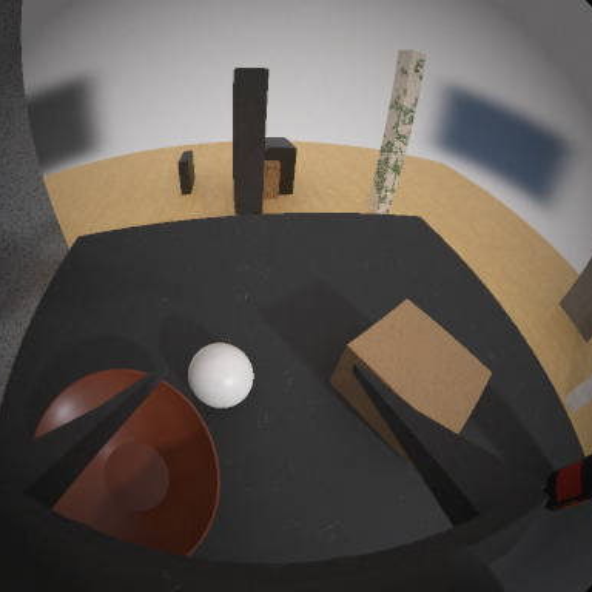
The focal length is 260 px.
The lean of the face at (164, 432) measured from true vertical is 51 deg.
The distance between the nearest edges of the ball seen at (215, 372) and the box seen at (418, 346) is 7 centimetres.
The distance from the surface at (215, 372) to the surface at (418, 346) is 17 centimetres.
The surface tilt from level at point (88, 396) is 49 deg.
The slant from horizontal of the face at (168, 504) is 36 deg.
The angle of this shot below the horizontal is 45 deg.
